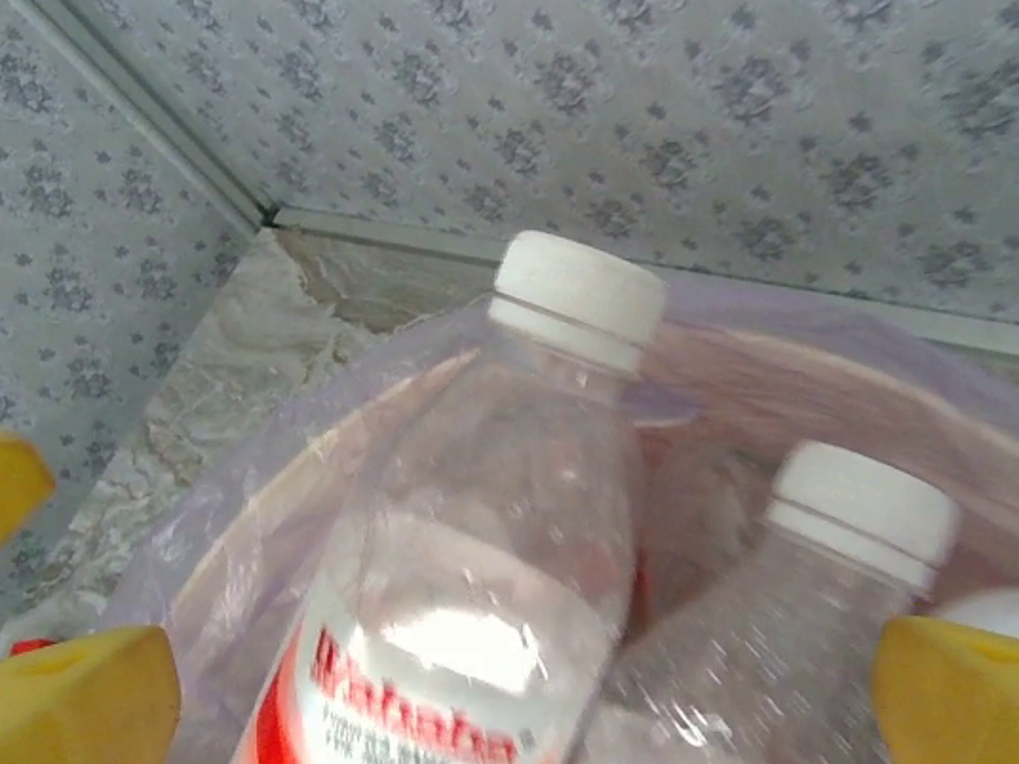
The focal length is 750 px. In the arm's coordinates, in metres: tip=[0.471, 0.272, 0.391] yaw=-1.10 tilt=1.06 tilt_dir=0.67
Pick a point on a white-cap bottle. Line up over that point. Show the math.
White-cap bottle: pixel (711, 706)
Where the gripper would land: (621, 720)
Gap right in the picture ≈ 0.017 m
Gap up in the picture ≈ 0.002 m
Picture right, in the arm's axes = (cos(yaw), sin(yaw)) = (cos(-1.10), sin(-1.10)) = (0.454, -0.891)
Picture up, in the arm's axes = (-sin(yaw), cos(yaw)) = (0.891, 0.454)
Move = gap right * picture right + gap up * picture up = 0.017 * (0.454, -0.891) + 0.002 * (0.891, 0.454) = (0.010, -0.014) m
Target = tip + move = (0.471, 0.272) + (0.010, -0.014) = (0.481, 0.258) m
Distance to move = sqrt(0.010^2 + (-0.014)^2) = 0.017 m
Lined up before the move (within 0.02 m)? 0.017 < 0.02, so yes
